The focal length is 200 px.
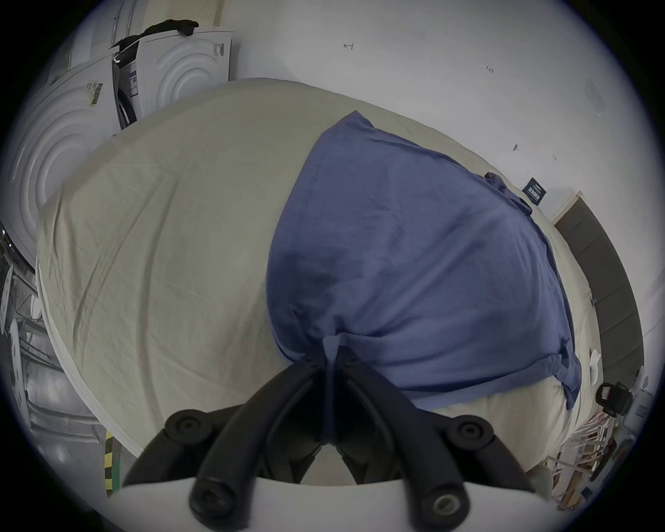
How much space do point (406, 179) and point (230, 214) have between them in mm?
237

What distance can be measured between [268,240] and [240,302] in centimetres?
5.8

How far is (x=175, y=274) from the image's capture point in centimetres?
12.3

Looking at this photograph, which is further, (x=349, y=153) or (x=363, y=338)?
(x=349, y=153)

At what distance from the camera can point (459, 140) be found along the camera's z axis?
71.9 centimetres

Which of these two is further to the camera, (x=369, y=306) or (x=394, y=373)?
(x=369, y=306)

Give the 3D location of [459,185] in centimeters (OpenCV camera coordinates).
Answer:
(22.7, -14.7, 28.8)

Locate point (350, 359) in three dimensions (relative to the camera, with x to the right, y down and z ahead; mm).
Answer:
(9, 46, 90)

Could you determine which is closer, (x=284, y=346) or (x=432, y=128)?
(x=284, y=346)

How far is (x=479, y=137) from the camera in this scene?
0.665 meters

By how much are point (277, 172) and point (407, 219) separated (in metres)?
0.160

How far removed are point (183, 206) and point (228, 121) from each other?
10.07 inches

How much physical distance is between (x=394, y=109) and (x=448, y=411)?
1.078m

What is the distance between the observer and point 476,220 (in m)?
0.233

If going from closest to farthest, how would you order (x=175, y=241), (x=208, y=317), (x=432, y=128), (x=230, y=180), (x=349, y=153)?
(x=208, y=317), (x=175, y=241), (x=230, y=180), (x=349, y=153), (x=432, y=128)

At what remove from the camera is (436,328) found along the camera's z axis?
0.139 meters

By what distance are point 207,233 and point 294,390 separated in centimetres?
14.7

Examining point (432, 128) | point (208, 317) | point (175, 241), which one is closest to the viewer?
point (208, 317)

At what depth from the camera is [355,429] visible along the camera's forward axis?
0.216 feet

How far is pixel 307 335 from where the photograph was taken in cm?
12.3

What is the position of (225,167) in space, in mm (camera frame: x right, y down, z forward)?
(-131, -122, 199)

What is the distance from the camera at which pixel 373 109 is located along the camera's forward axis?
55.5 cm

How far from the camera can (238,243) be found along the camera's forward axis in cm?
15.0
